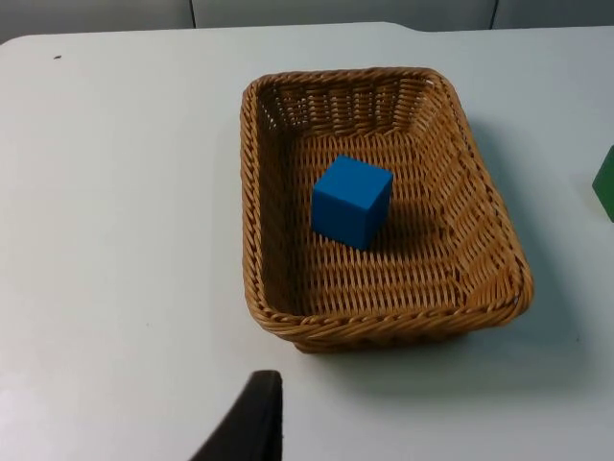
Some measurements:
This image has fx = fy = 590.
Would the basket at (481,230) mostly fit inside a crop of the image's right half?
Yes.

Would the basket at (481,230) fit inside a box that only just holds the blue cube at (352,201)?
No.

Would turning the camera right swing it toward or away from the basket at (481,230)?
Toward.

